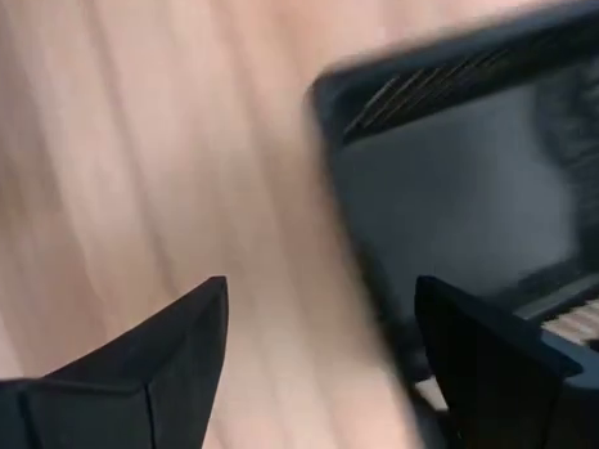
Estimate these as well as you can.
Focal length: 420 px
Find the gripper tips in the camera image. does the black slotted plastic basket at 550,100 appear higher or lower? Higher
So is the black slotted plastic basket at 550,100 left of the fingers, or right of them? Right
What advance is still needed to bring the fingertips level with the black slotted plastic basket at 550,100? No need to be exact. 66 millimeters
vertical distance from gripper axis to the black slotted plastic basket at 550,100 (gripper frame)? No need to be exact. Up: 43 millimeters
